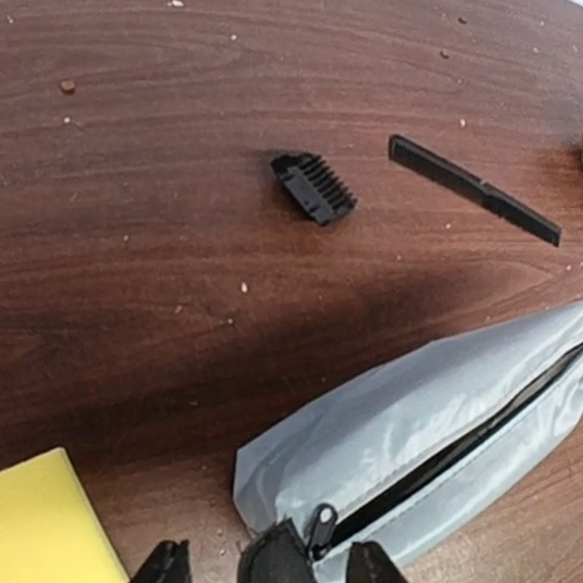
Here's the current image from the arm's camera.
> If the gripper drifted off the tiny black attachment at (313, 186) and ended up over the grey zip pouch at (431, 425), which way did it drift, right or left?
right
> From the camera's view, which side of the yellow sponge at (20, 559) should you push, left or right, to slide it away from the tiny black attachment at (313, 186)?
right
> If the yellow sponge at (20, 559) is towed to the right on screen, is it being pulled toward the grey zip pouch at (431, 425)?
yes
> If the photo is rotated 90 degrees clockwise, which ends up farther right: the grey zip pouch at (431, 425) or the tiny black attachment at (313, 186)?
the tiny black attachment
